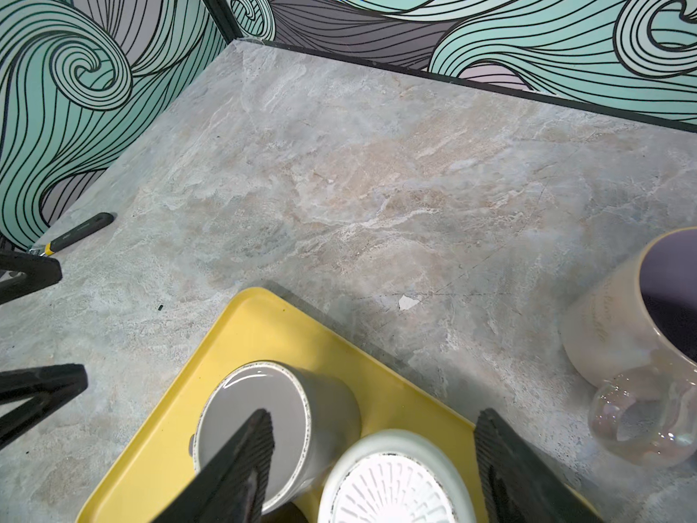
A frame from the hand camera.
Query: Depth of the spot at pixel (24, 328) from the viewer? I need it in cm.
Result: 42.5 cm.
Query: Estimate the true distance between the spot at pixel (490, 418) and the spot at pixel (110, 414). I need it in cm.
Result: 40.7 cm.
Query: So how far away from us is the spot at pixel (306, 332) in this picture? I need it in cm.
Result: 31.7 cm.
Query: Check: the spot at pixel (428, 94) nearer than 24 cm to camera?
Result: No.
